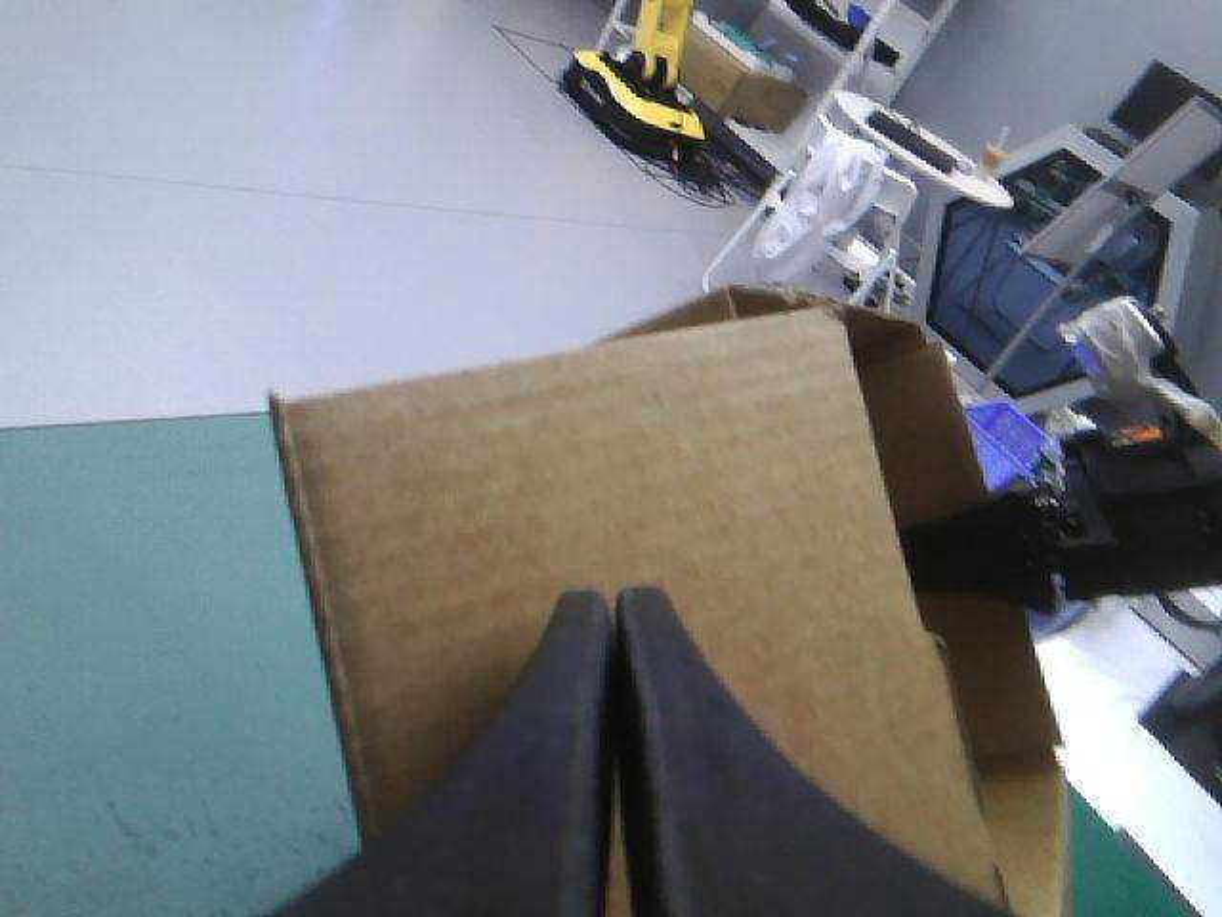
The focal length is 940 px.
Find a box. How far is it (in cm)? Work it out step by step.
Position in the image: (722, 77)
Opposite edges: (715, 108), (748, 62)
Apparent size = sqrt((748 - 715)^2 + (108 - 62)^2) = 57 px
Physical size: about 19.1 cm
Distance from the camera = focal length * physical size / apparent size = 940 * 19.1 / 57 = 315.0 cm
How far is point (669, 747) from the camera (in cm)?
8.1
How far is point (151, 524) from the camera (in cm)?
58.6
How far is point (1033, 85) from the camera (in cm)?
305.0
